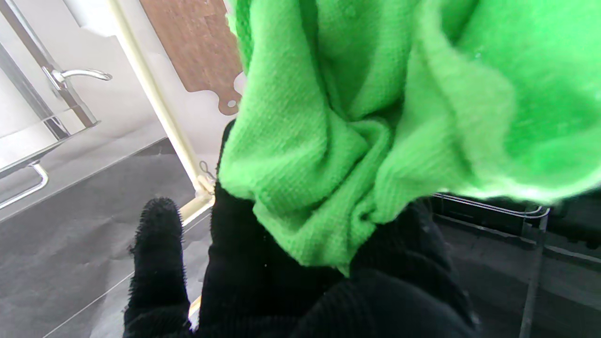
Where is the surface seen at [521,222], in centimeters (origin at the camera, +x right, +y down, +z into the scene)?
(217.5, 47.6, 241.0)

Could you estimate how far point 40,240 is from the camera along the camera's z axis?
360 mm

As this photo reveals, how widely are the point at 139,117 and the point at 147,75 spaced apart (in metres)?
0.247

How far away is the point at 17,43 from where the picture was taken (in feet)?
1.082

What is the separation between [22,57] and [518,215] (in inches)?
131.17

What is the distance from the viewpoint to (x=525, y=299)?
6.227 feet

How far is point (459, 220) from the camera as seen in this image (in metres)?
2.828

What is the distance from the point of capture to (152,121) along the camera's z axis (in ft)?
1.430

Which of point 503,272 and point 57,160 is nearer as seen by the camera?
point 57,160

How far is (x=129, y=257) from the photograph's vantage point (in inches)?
16.99

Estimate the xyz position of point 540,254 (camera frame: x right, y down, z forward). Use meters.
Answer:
(2.119, 0.698, 2.159)

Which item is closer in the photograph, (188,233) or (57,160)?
(57,160)

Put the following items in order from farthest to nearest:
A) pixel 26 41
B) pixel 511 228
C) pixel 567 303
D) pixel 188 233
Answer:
1. pixel 511 228
2. pixel 567 303
3. pixel 188 233
4. pixel 26 41

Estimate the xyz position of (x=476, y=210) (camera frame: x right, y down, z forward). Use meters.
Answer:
(1.965, 0.401, 2.726)

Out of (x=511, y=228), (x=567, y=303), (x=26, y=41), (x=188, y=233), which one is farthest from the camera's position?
(x=511, y=228)

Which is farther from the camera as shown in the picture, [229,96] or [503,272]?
[503,272]

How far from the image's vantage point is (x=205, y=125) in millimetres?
502

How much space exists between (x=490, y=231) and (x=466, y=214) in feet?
0.924

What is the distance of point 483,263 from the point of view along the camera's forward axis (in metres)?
2.282

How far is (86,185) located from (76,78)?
0.521ft

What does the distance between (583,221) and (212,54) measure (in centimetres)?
335.3

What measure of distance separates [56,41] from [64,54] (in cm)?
1.8

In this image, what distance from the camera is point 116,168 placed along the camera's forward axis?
1.339 ft
